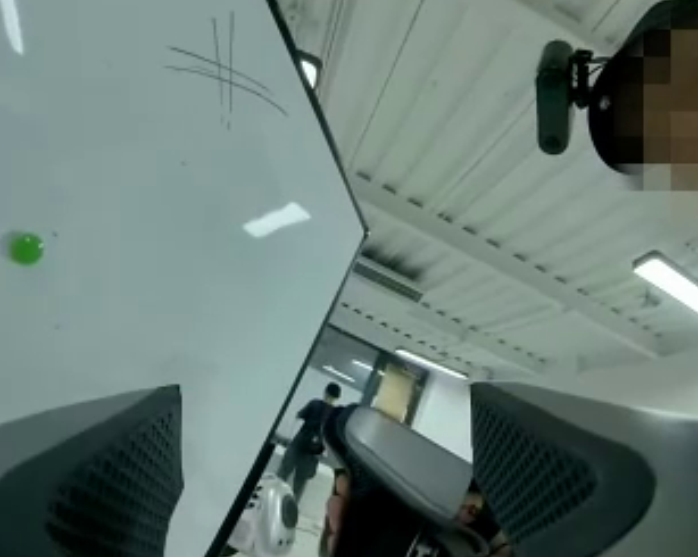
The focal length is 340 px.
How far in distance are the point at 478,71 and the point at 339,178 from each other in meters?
1.294

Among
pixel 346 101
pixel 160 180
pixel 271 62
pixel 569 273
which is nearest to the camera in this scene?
pixel 160 180

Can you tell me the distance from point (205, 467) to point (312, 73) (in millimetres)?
1549

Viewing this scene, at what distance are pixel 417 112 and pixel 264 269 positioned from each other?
1707 millimetres

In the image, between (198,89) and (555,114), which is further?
(198,89)

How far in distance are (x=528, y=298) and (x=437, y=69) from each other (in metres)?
2.256

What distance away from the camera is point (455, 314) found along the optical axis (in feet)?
13.213

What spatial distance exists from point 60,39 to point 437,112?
193.8 centimetres

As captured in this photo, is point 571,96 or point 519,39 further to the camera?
point 519,39

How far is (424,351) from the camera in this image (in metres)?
4.935

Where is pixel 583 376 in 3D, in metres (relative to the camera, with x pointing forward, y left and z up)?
(3.781, -2.844, -1.274)

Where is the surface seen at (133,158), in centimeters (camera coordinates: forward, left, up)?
(32.3, 24.0, 12.7)

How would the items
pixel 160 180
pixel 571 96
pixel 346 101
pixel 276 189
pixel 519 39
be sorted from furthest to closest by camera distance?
pixel 346 101 > pixel 519 39 > pixel 276 189 > pixel 160 180 > pixel 571 96

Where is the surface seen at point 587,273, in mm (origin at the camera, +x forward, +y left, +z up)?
(2510, -1943, -17)

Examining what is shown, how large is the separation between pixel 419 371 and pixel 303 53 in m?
4.672

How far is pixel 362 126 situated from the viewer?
215.0 centimetres

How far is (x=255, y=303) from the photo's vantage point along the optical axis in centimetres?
58.6

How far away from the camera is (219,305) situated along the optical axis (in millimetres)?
508

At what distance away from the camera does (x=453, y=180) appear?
226.7 centimetres

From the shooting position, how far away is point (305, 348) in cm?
78.1

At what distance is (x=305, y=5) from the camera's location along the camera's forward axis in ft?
4.792

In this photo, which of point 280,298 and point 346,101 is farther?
point 346,101

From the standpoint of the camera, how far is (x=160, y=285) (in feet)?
1.324
